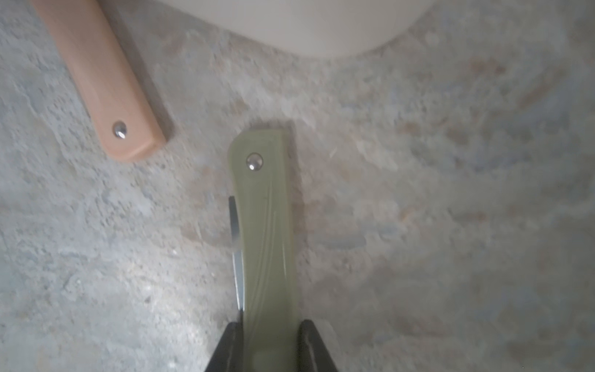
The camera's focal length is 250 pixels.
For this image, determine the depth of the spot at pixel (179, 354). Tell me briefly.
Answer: Depth: 9.7 cm.
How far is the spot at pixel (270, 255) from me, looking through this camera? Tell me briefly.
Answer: Estimated at 8.6 cm.
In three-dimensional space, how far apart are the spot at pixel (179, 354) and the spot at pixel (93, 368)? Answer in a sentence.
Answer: It comes to 4.0 cm.
